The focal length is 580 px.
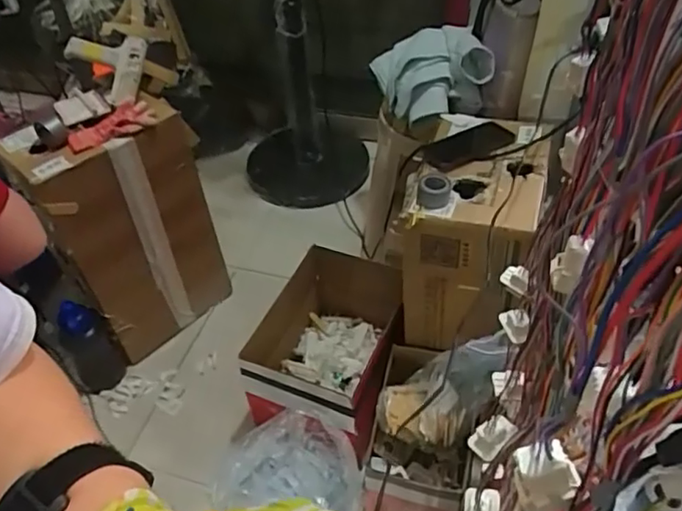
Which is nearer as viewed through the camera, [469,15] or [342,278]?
[342,278]

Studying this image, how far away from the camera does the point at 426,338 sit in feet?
3.741

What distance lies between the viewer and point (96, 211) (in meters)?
1.171

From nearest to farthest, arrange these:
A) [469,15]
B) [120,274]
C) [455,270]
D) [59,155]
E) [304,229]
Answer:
[455,270] → [59,155] → [120,274] → [304,229] → [469,15]

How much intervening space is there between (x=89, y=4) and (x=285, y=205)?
2.887ft

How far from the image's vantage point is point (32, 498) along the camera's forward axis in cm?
25.9

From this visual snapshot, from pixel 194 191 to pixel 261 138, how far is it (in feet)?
2.958

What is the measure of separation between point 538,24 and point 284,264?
3.342 ft

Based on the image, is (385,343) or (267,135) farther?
(267,135)

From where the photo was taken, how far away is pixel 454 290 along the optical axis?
3.383 ft

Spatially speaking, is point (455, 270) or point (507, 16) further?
point (507, 16)

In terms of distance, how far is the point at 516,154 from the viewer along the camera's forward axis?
1029 mm

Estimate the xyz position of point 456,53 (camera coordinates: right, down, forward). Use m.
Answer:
(0.260, -0.456, 1.306)

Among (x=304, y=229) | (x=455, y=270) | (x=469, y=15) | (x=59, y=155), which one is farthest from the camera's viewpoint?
(x=469, y=15)

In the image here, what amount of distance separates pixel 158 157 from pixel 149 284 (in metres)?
0.300

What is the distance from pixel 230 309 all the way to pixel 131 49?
694 millimetres

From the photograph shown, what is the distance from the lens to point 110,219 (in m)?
1.189

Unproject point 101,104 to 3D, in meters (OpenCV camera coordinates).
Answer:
(-0.508, -0.321, 1.225)

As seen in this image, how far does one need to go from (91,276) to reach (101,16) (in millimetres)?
990

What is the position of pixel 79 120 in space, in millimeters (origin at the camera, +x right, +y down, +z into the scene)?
(-545, -282, 1205)

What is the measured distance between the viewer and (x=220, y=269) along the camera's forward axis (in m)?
1.458

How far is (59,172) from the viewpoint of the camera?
43.82 inches

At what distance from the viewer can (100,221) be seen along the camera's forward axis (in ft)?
3.875
